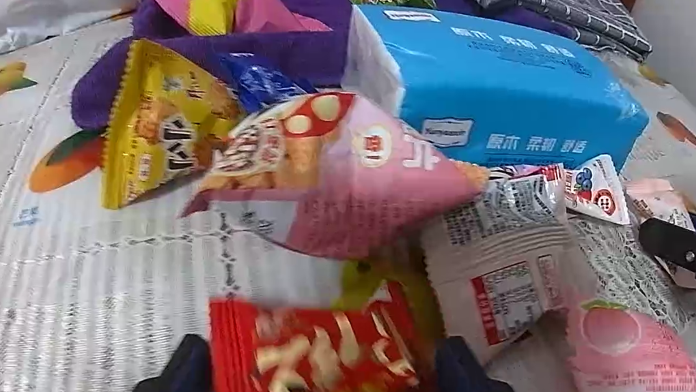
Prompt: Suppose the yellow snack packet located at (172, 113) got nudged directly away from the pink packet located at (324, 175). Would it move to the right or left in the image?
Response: left

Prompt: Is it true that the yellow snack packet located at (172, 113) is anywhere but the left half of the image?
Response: no

